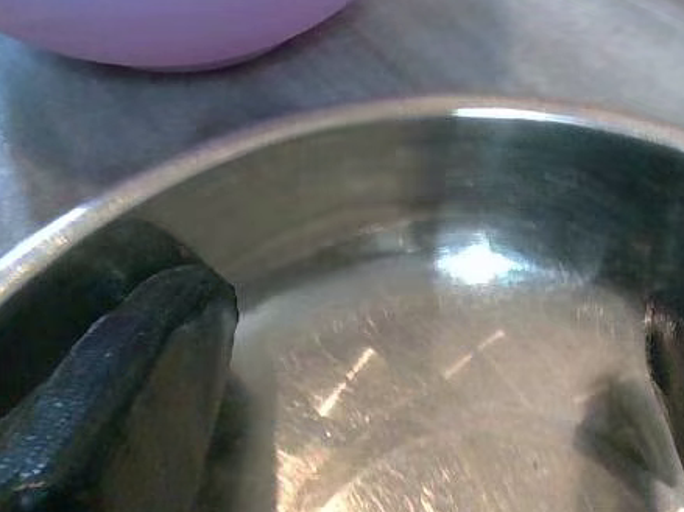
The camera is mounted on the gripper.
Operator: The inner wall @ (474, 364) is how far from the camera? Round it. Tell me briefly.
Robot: Looks like 11 centimetres.
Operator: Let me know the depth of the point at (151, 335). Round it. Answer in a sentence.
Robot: The camera is 7 centimetres from the point at (151, 335).
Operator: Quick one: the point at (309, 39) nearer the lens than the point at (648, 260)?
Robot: No
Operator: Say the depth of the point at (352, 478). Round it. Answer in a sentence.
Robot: The depth is 10 centimetres.
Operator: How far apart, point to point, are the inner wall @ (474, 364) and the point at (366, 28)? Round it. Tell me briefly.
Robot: Around 9 centimetres, point to point.
